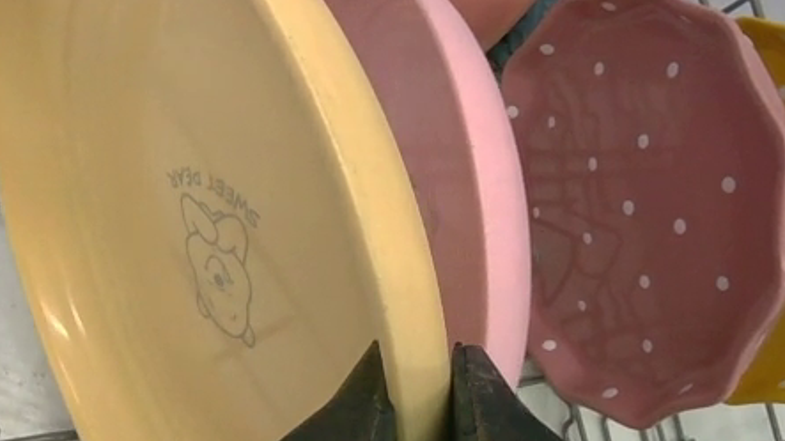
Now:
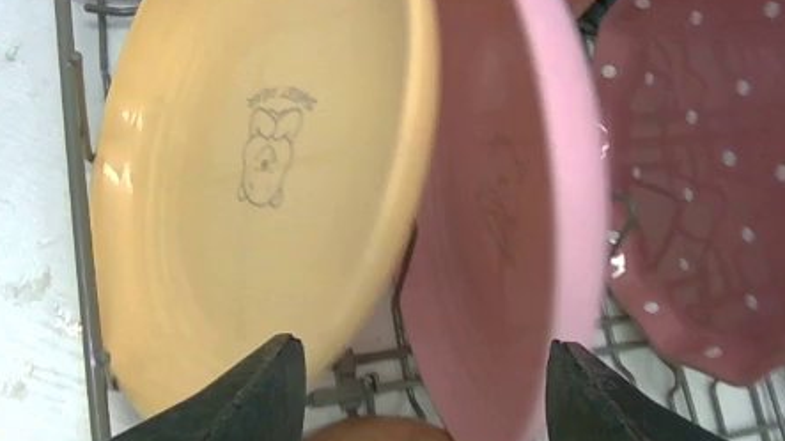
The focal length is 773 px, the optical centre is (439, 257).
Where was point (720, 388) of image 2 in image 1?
[611, 423]
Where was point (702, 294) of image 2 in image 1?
[596, 331]
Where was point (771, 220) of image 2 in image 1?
[667, 270]
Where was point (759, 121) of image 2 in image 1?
[657, 174]
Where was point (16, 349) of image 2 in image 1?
out of view
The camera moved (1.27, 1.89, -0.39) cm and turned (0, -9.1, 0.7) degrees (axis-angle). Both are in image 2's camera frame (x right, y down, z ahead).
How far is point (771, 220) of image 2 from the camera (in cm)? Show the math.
In image 1: (667, 270)
Lens distortion: small
With the camera's turn undone = (667, 270) rotated by (0, 9.1, -0.7) degrees = (808, 267)
Parallax in y = 267 - 220 = 47 px
Pixels from centre = 267 - 257 = 10 px
Depth = (focal length * move down - pixels from centre * move ahead) / parallax = (773 * 1.89 - 10 * (-0.39)) / 47 = (1460.97 - (-3.9)) / 47 = 1464.87 / 47 = 31.2 cm
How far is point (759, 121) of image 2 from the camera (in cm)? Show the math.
In image 1: (657, 174)
Lens distortion: small
With the camera's turn undone = (657, 174) rotated by (0, 9.1, -0.7) degrees = (796, 165)
Parallax in y = 165 - 121 = 44 px
Pixels from centre = 165 - 257 = -92 px
Depth = (focal length * move down - pixels from centre * move ahead) / parallax = (773 * 1.89 - (-92) * (-0.39)) / 44 = (1460.97 - 35.88) / 44 = 1425.09 / 44 = 32.4 cm
